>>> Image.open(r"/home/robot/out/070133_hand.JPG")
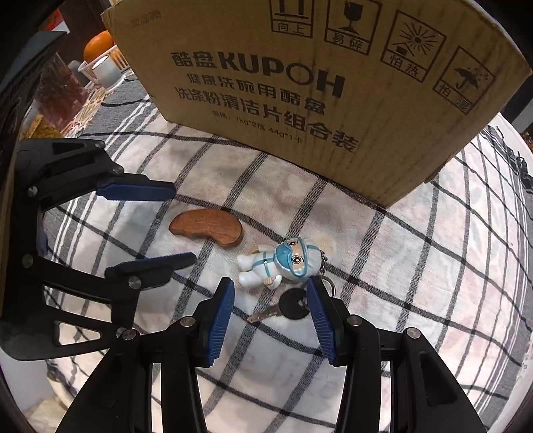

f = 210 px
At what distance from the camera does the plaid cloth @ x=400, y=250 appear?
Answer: 13.4 centimetres.
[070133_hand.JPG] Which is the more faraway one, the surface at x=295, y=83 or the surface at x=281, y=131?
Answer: The surface at x=281, y=131.
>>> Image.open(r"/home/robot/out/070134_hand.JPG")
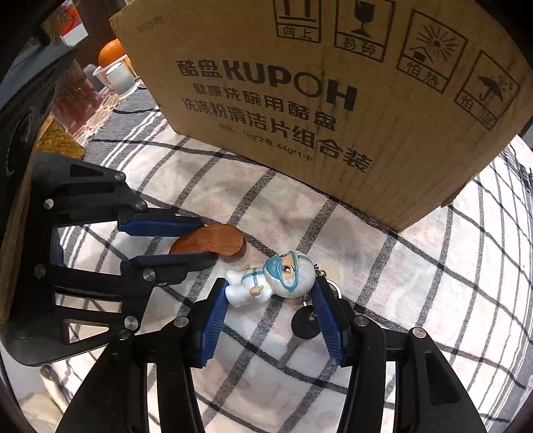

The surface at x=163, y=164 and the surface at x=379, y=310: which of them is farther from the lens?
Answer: The surface at x=163, y=164.
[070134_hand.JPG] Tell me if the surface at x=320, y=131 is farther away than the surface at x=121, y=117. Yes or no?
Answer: No.
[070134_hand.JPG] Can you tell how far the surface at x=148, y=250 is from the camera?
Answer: 14.5 centimetres.
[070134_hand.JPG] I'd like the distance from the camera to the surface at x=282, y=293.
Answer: 10.5 centimetres.
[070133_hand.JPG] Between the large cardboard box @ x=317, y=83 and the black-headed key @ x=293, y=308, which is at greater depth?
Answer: The black-headed key.
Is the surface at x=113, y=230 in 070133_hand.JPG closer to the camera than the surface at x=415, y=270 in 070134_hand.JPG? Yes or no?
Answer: No.
